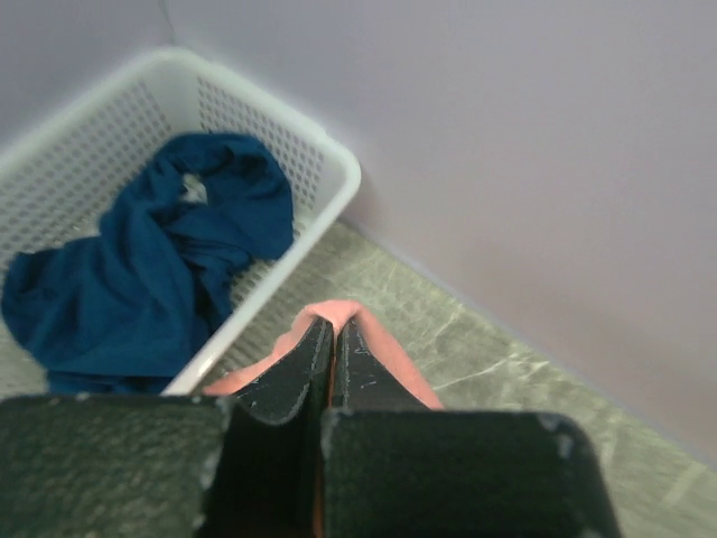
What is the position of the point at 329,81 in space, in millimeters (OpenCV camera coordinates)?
(-22, -156, 357)

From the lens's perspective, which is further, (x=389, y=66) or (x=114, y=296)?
(x=114, y=296)

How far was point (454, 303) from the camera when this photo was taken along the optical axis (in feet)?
1.563

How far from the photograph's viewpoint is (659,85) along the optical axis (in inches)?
8.46

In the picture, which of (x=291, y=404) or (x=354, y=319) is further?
(x=354, y=319)

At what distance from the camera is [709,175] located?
0.759 feet

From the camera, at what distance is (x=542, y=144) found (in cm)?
28.0

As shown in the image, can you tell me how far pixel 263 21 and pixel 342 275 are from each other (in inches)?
9.75

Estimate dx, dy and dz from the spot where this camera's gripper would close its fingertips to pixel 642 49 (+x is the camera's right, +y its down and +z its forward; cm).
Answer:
(14.3, -12.4, 5.9)

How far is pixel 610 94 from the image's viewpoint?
0.232 m

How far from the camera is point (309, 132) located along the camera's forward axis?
0.415 metres

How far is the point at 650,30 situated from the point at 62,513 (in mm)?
264

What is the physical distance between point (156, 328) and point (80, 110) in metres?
0.226

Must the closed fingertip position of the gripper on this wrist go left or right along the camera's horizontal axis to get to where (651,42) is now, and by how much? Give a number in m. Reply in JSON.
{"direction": "right", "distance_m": 0.144}

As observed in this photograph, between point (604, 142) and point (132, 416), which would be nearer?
point (132, 416)

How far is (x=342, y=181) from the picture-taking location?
0.416 metres

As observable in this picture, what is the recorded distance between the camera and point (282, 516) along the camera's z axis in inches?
2.37

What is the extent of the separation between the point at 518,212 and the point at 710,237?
0.121 metres

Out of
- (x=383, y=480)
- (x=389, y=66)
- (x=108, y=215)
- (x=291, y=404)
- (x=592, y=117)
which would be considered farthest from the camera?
(x=108, y=215)

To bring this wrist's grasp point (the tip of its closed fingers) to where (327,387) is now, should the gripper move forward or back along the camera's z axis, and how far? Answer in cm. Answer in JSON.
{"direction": "back", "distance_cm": 6.0}

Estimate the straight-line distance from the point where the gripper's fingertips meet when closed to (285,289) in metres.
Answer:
0.322

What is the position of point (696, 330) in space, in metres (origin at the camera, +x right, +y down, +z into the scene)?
(0.247, 0.042, 0.315)

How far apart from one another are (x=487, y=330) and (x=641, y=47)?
312 mm

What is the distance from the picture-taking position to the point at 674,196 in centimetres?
25.2

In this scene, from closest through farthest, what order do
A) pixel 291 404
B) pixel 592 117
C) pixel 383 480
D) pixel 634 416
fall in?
pixel 383 480
pixel 291 404
pixel 592 117
pixel 634 416

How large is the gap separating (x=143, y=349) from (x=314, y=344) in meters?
0.277

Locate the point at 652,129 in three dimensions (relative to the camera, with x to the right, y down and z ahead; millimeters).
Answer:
(158, -76, 232)
